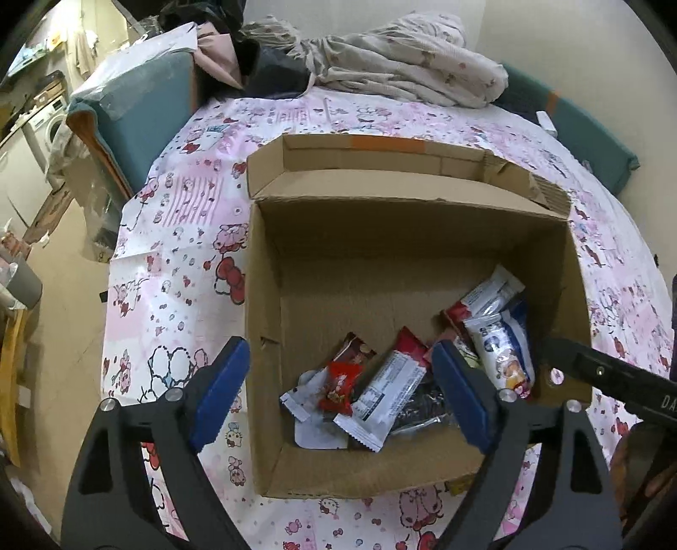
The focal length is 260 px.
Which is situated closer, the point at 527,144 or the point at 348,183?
the point at 348,183

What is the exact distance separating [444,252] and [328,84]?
78.8 centimetres

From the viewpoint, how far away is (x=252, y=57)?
564mm

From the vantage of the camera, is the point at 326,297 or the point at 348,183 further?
the point at 326,297

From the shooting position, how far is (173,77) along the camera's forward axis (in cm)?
37.7

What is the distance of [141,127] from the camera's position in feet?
0.990

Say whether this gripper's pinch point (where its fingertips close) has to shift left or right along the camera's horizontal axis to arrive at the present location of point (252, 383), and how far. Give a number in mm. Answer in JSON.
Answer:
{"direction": "left", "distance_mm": 46}

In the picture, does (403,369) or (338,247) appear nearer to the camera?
(403,369)

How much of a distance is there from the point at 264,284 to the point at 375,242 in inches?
3.94

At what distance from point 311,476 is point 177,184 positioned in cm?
42.4

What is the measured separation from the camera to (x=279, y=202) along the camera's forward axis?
15.5 centimetres

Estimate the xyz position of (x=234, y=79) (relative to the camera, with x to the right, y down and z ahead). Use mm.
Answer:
(-328, -593, 595)

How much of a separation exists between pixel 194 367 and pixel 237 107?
642 mm

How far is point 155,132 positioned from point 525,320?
0.656 meters

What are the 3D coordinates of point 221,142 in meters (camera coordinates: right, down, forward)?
(-0.218, -0.235, 0.400)

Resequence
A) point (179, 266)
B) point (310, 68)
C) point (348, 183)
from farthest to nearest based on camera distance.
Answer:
point (310, 68), point (179, 266), point (348, 183)

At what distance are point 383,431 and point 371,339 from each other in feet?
0.276

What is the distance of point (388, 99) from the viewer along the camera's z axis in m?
0.663

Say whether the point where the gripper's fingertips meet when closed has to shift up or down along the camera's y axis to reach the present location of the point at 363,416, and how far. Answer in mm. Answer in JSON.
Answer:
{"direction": "down", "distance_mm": 77}

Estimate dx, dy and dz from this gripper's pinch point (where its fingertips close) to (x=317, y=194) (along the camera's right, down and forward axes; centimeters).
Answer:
(-1.4, -8.2, 2.6)

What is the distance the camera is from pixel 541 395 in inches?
7.76

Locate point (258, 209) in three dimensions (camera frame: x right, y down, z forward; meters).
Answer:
(-0.051, -0.039, 0.155)

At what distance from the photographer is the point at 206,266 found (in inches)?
11.02

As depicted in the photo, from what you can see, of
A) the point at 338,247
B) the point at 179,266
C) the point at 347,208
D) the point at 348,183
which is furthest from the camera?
the point at 179,266

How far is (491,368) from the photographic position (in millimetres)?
188

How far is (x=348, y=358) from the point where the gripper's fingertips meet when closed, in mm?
86

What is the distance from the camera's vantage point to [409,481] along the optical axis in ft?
0.378
